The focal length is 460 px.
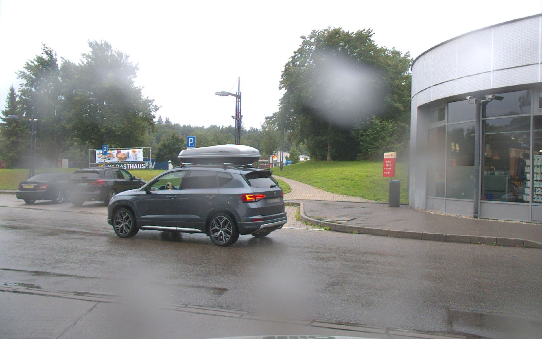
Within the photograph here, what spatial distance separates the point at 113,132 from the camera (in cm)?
5130

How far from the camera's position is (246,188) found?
898cm

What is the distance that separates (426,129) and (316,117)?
1130 inches

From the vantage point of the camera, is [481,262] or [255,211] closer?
[481,262]

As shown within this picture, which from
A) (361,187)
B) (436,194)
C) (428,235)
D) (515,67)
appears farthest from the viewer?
(361,187)

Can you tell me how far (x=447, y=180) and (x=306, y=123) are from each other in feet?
115

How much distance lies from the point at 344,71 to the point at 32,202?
28913 mm

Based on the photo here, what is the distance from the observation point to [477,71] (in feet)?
45.2

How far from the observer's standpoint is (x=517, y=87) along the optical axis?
13191mm

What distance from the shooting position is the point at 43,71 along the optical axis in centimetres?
5176

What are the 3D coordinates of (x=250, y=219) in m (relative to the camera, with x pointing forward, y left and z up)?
(8.85, 0.49, -0.98)

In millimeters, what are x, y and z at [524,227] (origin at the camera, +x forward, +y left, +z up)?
(11324, -6177, -1437)

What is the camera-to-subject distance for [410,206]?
56.0 feet

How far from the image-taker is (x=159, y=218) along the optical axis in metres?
9.90

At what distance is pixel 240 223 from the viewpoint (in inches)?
356

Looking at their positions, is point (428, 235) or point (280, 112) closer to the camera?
point (428, 235)

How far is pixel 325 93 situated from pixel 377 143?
1005cm

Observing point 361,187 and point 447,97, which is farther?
point 361,187

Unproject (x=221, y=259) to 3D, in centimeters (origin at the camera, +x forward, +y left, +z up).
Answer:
(779, 93, -151)

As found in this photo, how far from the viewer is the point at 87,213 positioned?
55.9 feet

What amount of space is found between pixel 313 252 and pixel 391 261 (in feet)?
4.98

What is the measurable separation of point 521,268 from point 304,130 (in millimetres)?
42348

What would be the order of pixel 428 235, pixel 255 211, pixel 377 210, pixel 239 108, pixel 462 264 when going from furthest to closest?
pixel 239 108 > pixel 377 210 > pixel 428 235 > pixel 255 211 > pixel 462 264
